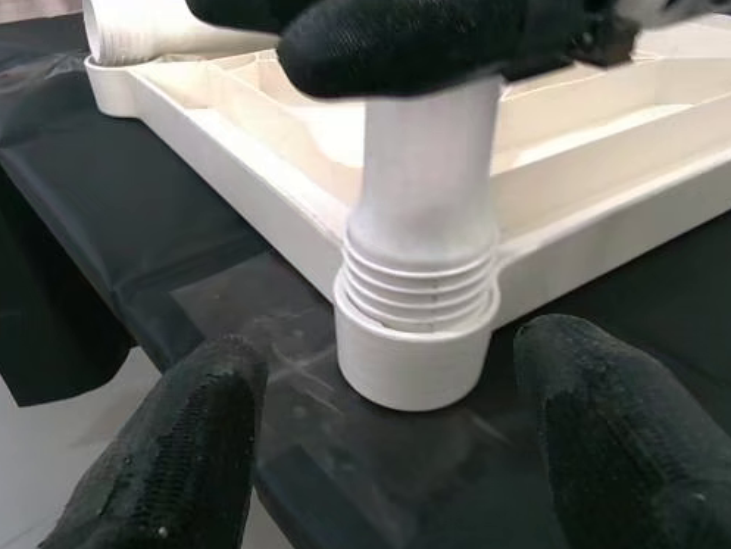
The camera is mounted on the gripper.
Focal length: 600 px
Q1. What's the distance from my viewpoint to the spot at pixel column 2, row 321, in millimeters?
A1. 790 mm

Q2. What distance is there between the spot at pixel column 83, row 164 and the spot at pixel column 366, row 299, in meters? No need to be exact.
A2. 0.27 m

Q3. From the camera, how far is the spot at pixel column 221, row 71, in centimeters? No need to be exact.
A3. 40 cm

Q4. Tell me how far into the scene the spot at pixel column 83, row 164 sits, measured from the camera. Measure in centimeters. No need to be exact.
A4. 37 cm

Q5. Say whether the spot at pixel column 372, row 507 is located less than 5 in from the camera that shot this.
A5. no

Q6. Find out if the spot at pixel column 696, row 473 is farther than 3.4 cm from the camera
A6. yes

